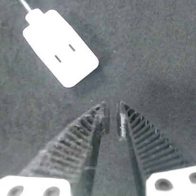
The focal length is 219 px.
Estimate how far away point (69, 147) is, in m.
0.096
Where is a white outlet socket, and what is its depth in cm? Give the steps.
Position in the image: (60, 55)
Endpoints: (24, 37), (55, 10)
Apparent size = √((55 − 24)² + (37 − 10)²) = 41 px
Physical size ≈ 2.8 cm
Distance = focal length × physical size ÷ apparent size = 219 × 2.8 ÷ 41 = 15.0 cm
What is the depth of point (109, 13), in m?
0.174
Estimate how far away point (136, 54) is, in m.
0.177
